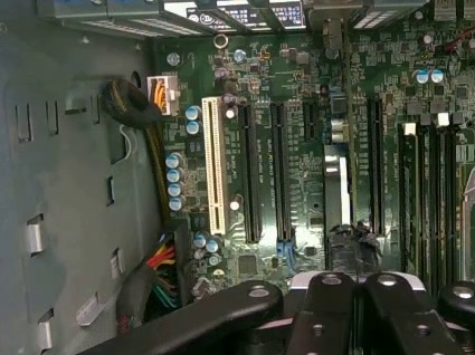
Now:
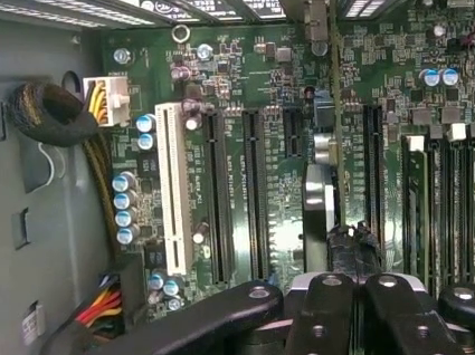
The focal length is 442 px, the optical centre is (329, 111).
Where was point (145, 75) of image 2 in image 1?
[192, 74]
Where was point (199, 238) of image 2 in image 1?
[235, 205]
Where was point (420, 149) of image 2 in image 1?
[413, 133]
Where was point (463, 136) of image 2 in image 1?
[447, 123]
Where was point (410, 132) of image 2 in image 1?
[405, 120]
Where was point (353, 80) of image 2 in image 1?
[359, 79]
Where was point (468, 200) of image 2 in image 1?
[452, 175]
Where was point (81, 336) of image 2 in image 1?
[150, 276]
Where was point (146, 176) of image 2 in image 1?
[192, 156]
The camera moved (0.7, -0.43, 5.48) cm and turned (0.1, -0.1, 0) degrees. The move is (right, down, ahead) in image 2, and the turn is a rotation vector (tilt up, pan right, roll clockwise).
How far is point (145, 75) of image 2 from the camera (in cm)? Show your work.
Match in image 1: (192, 74)
Lens distortion: small
With the camera's turn undone = (192, 74) rotated by (-0.1, 0.1, 0) degrees = (193, 75)
Disparity in x = 193 - 145 = 48 px
Pixels from centre = 193 - 329 = -136 px
Depth = (focal length · move right - pixels from centre · move ahead) / disparity = (442 · 0.7 - (-136) · 5.48) / 48 = (309.4 - (-745.28)) / 48 = 1054.68 / 48 = 22.0 cm
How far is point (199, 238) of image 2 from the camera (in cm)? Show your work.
Match in image 1: (235, 205)
Lens distortion: small
With the camera's turn undone = (235, 205) rotated by (-0.1, 0.1, 0) degrees = (236, 206)
Disparity in x = 236 - 199 = 37 px
Pixels from centre = 236 - 329 = -93 px
Depth = (focal length · move right - pixels from centre · move ahead) / disparity = (442 · 0.7 - (-93) · 5.48) / 37 = (309.4 - (-509.64)) / 37 = 819.04 / 37 = 22.1 cm
